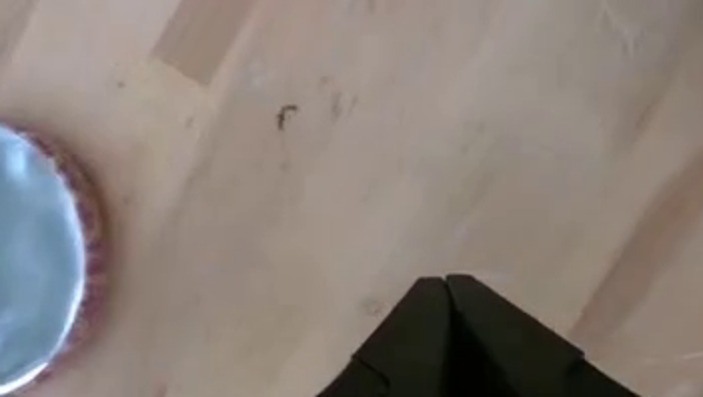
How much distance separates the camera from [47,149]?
0.435ft

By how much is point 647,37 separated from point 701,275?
0.150 ft

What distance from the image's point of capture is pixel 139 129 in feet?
0.45

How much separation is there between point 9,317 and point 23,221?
20 millimetres

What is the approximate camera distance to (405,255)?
0.420ft

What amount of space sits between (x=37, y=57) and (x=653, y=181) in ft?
0.42

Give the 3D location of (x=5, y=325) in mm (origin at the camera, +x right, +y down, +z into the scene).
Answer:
(-72, 27, 137)

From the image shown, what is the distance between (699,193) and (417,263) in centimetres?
5.4

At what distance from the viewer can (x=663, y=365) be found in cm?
11.9

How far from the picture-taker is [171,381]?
136 mm

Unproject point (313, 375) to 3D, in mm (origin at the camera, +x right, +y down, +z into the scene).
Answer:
(-8, 36, 131)

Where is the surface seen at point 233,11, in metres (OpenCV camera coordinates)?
(-0.024, -0.039, 0.134)

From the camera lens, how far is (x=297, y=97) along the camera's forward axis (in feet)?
0.43

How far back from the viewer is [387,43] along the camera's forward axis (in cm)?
12.9

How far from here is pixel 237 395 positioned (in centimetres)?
13.3

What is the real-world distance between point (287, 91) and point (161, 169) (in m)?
0.03

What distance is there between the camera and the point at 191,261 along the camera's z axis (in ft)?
0.45

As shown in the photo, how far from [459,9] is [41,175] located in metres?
0.09
